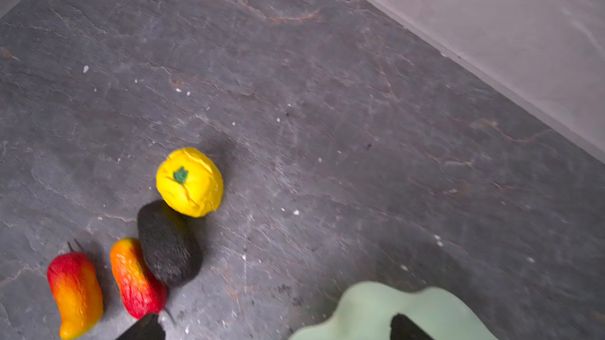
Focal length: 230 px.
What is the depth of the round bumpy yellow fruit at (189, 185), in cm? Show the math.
Real span ≈ 5.6 cm
Opposite edges: (171, 206), (211, 161)
Span in pixels = √((211 − 171)² + (206 − 161)²) = 60 px
Distance from the camera = focal length × real span / span in pixels = 230 × 5.6 / 60 = 21.5 cm
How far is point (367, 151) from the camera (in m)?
0.296
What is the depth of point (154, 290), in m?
0.241
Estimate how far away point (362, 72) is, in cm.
31.6
